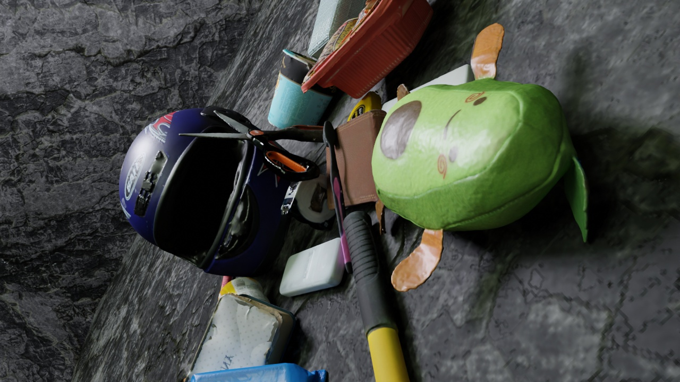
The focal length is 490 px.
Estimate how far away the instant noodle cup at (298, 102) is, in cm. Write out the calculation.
Edge pixels: (295, 52), (278, 128)
Physical size ≈ 13.1 cm
Apparent size = √((295 - 278)² + (128 - 52)²) = 78 px
Distance = focal length · physical size / apparent size = 490 · 13.1 / 78 = 82.3 cm
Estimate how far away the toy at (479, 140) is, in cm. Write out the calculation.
Edge pixels: (498, 24), (397, 290)
Physical size ≈ 22.7 cm
Apparent size = √((498 - 397)² + (290 - 24)²) = 285 px
Distance = focal length · physical size / apparent size = 490 · 22.7 / 285 = 39.0 cm
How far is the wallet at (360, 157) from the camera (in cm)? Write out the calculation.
Edge pixels: (362, 114), (354, 205)
Physical size ≈ 10.6 cm
Apparent size = √((362 - 354)² + (205 - 114)²) = 91 px
Distance = focal length · physical size / apparent size = 490 · 10.6 / 91 = 57.1 cm
